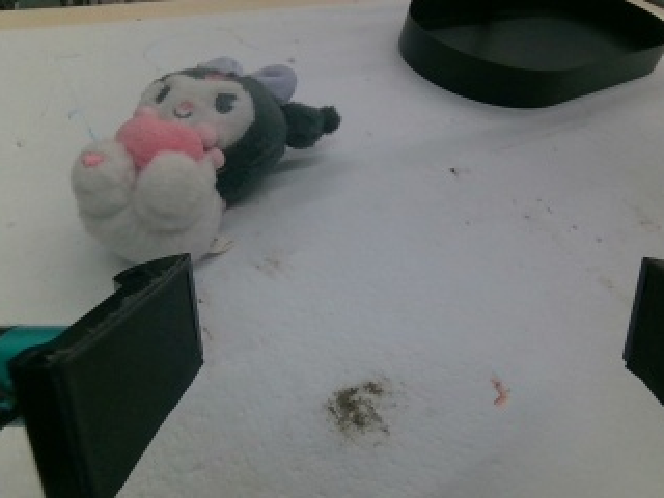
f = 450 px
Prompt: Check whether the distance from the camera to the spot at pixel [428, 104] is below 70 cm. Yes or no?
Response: yes

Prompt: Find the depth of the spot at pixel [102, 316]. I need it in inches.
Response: The depth is 2.8 in.

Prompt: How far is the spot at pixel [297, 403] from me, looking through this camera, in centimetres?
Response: 16.2 cm, roughly.

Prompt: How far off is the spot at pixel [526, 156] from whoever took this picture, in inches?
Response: The camera is 11.2 in from the spot at pixel [526, 156].

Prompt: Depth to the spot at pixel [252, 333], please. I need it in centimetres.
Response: About 17.9 cm.

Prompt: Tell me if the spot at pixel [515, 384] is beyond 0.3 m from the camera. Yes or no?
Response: no

